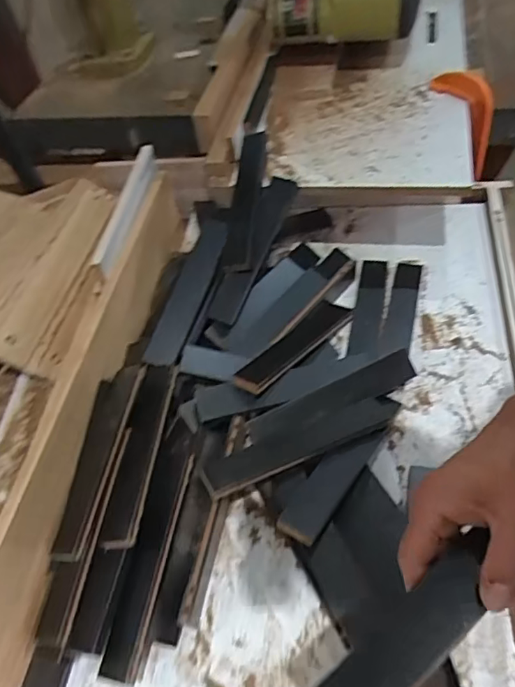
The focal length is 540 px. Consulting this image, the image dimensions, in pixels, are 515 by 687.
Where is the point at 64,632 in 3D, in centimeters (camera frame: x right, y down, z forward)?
(-18.9, 28.3, 53.3)

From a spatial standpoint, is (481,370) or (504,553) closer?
(504,553)

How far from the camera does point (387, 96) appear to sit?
917 mm

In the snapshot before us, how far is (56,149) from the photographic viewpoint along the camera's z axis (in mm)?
1121

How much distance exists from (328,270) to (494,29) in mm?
807

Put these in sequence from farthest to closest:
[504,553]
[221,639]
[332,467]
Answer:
1. [332,467]
2. [221,639]
3. [504,553]

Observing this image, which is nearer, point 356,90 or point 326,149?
point 326,149

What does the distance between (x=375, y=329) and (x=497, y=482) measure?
0.424 m

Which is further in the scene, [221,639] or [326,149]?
[326,149]

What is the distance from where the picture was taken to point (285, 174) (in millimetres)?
801

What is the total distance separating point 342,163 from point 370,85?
248 millimetres

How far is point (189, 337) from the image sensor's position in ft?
2.426

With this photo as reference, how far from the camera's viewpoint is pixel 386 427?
645 millimetres

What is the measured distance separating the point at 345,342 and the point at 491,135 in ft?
1.435

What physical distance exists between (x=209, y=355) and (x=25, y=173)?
842mm

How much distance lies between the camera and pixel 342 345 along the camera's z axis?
0.769 m

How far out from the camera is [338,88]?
94.6cm

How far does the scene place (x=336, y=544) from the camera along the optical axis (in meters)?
0.551

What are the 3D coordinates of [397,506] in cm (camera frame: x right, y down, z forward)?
(15.4, 17.9, 60.0)

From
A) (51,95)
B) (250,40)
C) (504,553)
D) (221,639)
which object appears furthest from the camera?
(51,95)

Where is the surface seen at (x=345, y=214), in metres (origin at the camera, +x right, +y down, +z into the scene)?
(0.153, -0.223, 0.944)

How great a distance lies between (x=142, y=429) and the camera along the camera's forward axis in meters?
0.666

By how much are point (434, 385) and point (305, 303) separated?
0.207 metres
